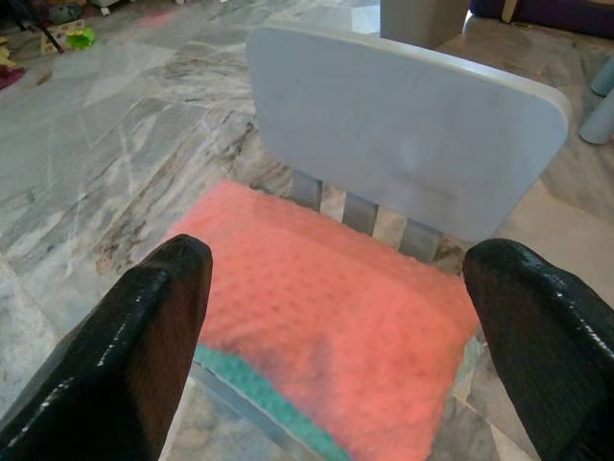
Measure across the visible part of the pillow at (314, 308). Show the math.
Actual size ≈ 25.0 cm
Edges: (266, 414), (350, 230)
Size in pixels = √((350 - 266)² + (414 - 230)²) = 202 px
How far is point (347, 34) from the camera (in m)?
0.426
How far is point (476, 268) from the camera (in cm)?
9.8
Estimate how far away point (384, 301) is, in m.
0.418
